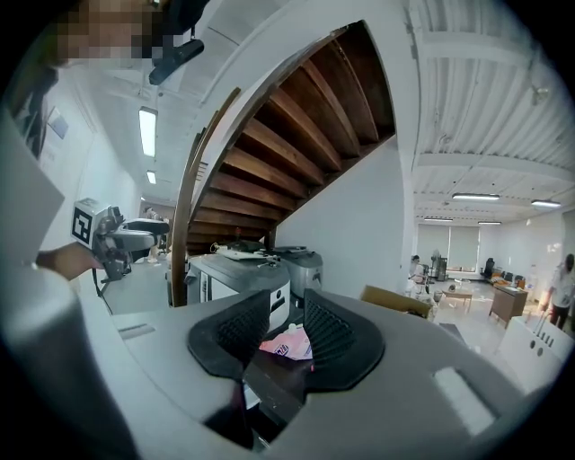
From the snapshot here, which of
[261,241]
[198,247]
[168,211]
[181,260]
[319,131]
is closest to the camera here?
[319,131]

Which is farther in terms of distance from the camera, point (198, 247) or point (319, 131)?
point (198, 247)

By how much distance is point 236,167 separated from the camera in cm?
100.2

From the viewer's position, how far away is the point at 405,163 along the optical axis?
1260 mm

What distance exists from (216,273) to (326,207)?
1.361m

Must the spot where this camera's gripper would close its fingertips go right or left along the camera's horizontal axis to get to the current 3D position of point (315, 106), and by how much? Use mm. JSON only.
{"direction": "right", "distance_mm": 209}

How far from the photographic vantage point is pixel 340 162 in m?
1.430

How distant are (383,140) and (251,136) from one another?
137.8 centimetres

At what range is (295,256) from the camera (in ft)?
4.106

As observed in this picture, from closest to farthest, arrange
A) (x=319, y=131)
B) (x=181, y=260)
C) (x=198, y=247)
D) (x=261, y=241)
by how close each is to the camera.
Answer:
(x=319, y=131), (x=181, y=260), (x=198, y=247), (x=261, y=241)

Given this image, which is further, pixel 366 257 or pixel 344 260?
pixel 344 260

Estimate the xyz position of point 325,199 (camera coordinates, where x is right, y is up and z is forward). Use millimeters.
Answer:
(463, 324, 1619)

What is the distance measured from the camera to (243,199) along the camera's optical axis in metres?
1.513

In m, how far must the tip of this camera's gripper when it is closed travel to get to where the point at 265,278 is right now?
0.637

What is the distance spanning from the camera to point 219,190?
1163mm

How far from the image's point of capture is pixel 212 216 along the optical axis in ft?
4.804

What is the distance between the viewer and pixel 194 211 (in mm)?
1209

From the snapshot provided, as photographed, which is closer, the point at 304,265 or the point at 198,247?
the point at 304,265

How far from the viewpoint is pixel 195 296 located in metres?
0.697

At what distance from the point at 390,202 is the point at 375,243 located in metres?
0.452

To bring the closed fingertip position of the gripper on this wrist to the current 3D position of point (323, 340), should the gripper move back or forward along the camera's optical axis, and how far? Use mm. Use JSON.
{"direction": "back", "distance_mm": 30}

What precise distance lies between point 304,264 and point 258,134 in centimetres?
113.2

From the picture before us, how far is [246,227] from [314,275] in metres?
1.158

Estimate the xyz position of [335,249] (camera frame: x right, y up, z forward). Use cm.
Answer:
(55.0, -28.0, 150.6)

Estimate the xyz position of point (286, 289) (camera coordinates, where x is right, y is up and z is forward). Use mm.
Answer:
(-13, -421, 831)

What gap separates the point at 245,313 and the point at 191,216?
5.087 ft

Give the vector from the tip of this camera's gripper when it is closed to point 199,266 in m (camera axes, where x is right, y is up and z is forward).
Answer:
(-0.532, -0.199, 0.616)
